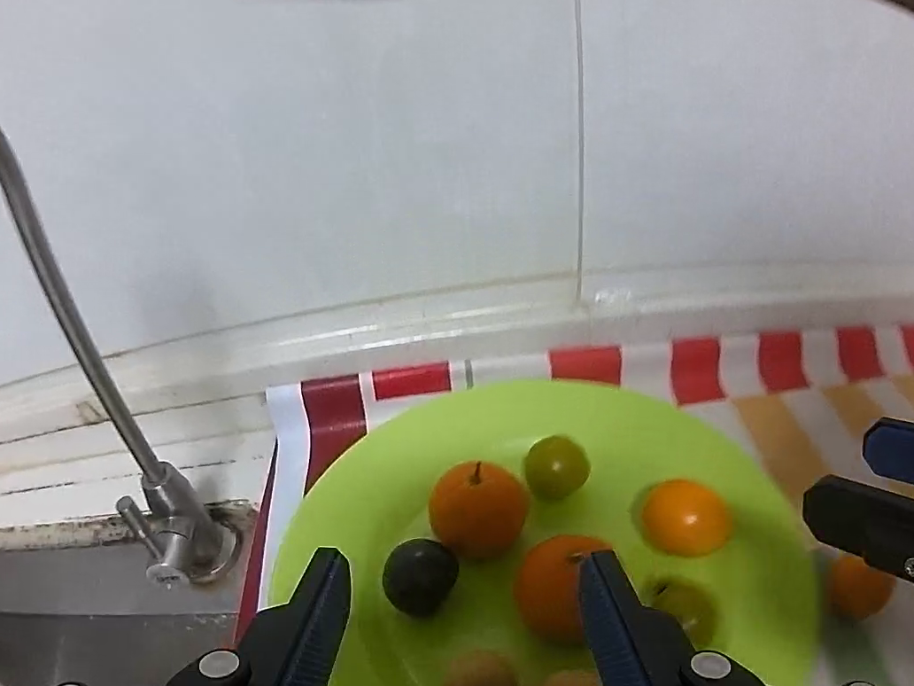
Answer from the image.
Prompt: Does the dark plum measure less than 6cm from side to side? (Y/N)
Response: Y.

Prompt: Could you work out the distance between the dark plum at [420, 575] and the steel faucet at [34, 244] in cm? Reply in plain English.
Response: The actual distance between the dark plum and the steel faucet is close to 18.3cm.

Prompt: Which has the lower depth value, the small green fruit or the steel faucet? Reply in plain English.
Response: In the depth comparison of the small green fruit and the steel faucet, the closer one is the steel faucet.

Prompt: What's the camera's distance to the lime-green plate in cm? Reply in plain English.
Response: Looking through the camera, the lime-green plate is about 22.4cm away.

